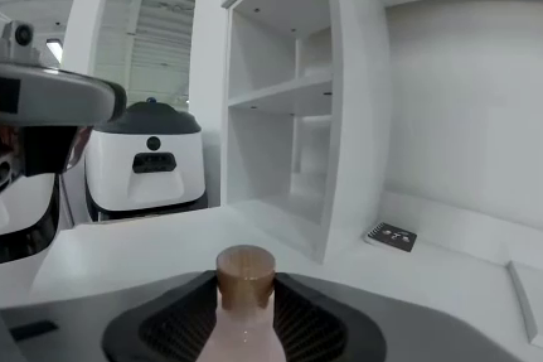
> Ignore everything else; how wide is the brown cap (metres)? No need to be exact. Just the number.
0.03
